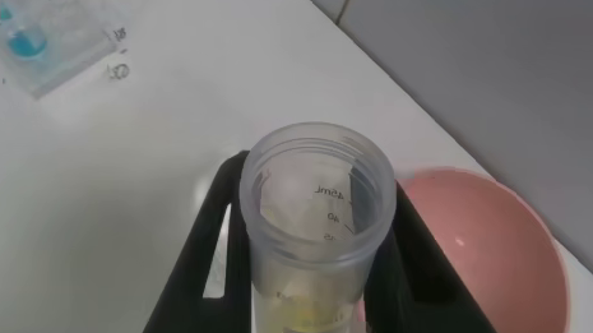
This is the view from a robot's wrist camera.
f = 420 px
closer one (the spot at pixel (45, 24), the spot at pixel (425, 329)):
spot at pixel (425, 329)
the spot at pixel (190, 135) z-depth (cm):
34.7
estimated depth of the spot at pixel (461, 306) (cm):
7.6
